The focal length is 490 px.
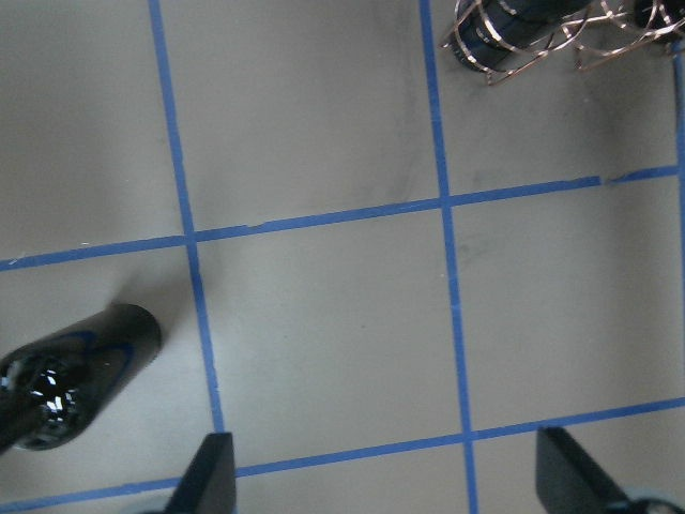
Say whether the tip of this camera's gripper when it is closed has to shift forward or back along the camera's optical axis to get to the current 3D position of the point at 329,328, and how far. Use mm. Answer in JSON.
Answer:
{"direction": "forward", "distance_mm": 322}

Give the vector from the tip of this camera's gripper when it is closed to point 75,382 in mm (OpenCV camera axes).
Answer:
(-186, 23, 157)

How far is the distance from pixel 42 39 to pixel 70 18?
3.1 cm

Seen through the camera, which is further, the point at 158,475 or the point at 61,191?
the point at 158,475

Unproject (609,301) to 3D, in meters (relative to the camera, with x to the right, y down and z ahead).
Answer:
(0.261, 0.048, 0.495)

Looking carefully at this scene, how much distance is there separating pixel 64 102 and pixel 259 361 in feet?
0.975

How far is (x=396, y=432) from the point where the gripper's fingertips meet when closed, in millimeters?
360

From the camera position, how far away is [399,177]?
0.468 meters

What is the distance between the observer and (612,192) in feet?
1.581

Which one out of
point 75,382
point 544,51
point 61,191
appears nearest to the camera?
point 75,382

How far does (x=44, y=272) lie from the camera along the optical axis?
0.461 m

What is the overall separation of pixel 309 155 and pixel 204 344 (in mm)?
206

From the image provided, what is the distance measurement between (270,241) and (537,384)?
30.4 cm

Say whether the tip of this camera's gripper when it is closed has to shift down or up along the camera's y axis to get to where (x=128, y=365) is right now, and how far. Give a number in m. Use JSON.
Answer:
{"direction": "down", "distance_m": 0.028}

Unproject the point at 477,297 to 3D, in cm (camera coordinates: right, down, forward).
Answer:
(12.7, 4.3, 48.6)

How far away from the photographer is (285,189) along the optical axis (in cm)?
46.4

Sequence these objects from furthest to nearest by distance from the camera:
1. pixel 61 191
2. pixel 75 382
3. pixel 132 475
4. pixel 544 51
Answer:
1. pixel 132 475
2. pixel 61 191
3. pixel 544 51
4. pixel 75 382

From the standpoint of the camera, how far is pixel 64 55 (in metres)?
0.439

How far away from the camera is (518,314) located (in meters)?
0.491

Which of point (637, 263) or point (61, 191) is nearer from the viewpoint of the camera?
point (61, 191)

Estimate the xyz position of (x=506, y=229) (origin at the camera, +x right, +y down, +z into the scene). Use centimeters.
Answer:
(15.3, -2.3, 48.0)

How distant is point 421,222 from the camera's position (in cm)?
47.4

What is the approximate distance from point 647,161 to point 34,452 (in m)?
0.661

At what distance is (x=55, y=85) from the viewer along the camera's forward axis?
0.442m

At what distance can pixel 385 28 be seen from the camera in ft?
1.482

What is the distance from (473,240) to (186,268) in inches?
10.85
